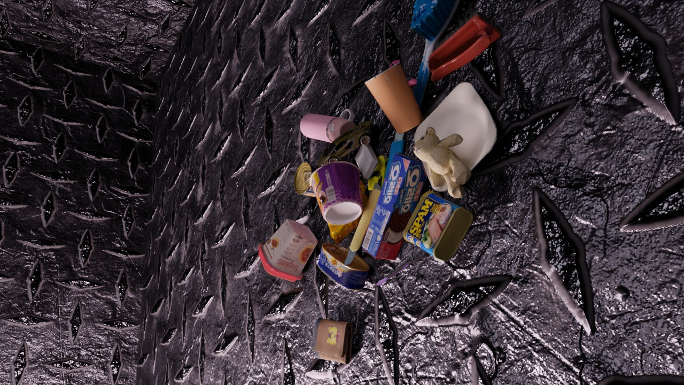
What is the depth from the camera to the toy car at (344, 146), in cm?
111.8
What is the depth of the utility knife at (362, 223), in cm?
100.8
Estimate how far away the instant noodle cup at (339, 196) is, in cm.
102.9
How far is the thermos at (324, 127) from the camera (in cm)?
123.6
